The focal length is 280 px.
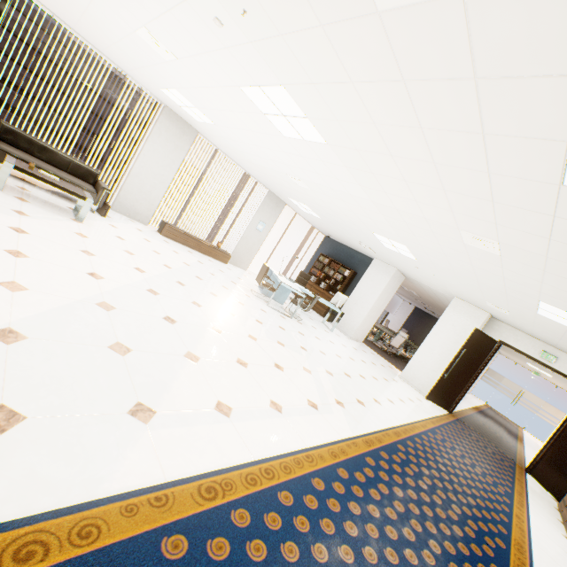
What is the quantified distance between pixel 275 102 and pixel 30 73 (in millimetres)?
62006

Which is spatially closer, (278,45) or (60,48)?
(278,45)

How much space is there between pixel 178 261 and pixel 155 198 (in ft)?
8.87

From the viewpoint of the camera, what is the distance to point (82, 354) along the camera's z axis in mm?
2195

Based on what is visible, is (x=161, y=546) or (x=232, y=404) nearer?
(x=161, y=546)

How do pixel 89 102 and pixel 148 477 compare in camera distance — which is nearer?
pixel 148 477

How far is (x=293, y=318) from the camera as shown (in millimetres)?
7945

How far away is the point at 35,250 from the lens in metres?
3.26

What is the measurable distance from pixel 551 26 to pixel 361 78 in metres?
1.27

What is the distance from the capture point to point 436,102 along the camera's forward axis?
6.82 ft

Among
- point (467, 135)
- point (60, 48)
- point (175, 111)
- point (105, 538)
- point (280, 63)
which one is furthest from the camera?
point (60, 48)

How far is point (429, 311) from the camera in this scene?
722 inches

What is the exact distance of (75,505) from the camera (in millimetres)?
1306

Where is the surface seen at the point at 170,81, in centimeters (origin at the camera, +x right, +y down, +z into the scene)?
(-207, -369, 520)

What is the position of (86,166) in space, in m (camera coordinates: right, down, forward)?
(-4.30, -2.56, 6.19)

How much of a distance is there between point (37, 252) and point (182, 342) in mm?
1955

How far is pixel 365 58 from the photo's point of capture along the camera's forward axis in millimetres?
2076

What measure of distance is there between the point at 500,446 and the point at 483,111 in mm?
9430

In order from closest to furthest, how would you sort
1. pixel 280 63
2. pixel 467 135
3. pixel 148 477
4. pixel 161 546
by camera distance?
pixel 161 546 → pixel 148 477 → pixel 467 135 → pixel 280 63

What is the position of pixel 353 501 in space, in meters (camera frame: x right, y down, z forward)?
(0.60, 1.85, 2.40)

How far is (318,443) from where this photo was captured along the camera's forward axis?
9.60ft

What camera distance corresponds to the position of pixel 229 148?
7504mm

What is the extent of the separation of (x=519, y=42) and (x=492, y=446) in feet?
29.5
